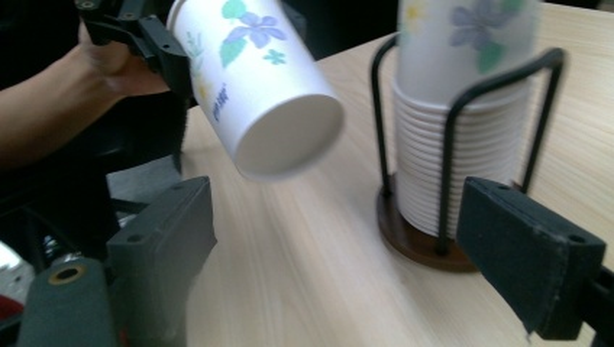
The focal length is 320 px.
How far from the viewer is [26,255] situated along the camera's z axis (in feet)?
3.419

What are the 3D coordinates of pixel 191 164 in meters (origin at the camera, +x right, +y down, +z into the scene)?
(-0.139, -0.011, 0.381)

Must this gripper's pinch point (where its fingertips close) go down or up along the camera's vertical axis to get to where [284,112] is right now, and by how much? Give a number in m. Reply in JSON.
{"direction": "up", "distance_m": 0.030}

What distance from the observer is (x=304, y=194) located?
0.961ft

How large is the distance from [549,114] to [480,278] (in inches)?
4.11

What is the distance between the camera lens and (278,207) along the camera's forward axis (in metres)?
0.288

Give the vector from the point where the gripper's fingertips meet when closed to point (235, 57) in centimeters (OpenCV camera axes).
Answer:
(-3.7, -5.3, 1.3)

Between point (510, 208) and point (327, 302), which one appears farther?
point (327, 302)

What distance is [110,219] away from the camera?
459mm

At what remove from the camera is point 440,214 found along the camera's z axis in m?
0.180

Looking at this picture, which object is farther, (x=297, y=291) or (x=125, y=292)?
(x=297, y=291)

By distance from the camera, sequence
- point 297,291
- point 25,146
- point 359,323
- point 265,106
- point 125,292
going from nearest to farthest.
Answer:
point 125,292 < point 265,106 < point 359,323 < point 297,291 < point 25,146

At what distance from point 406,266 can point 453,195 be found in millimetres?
61

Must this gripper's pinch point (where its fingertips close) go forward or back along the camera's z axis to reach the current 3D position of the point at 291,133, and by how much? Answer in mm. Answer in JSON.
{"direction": "forward", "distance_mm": 20}

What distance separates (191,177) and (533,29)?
32.7 centimetres

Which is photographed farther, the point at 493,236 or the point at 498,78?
the point at 498,78

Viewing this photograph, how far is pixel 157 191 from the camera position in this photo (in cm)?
138.7

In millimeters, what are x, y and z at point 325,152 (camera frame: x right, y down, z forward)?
(9, -10, 151)

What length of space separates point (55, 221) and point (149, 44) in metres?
0.396

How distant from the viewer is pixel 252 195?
1.014 feet

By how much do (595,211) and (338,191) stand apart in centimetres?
18.4

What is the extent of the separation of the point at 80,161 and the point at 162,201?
0.376 metres

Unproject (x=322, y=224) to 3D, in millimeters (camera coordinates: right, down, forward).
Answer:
(13, 43, 260)

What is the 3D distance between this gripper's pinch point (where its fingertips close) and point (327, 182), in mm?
185

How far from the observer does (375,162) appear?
30.3 cm

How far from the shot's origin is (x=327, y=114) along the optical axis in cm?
13.2

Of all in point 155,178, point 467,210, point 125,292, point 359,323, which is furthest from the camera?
point 155,178
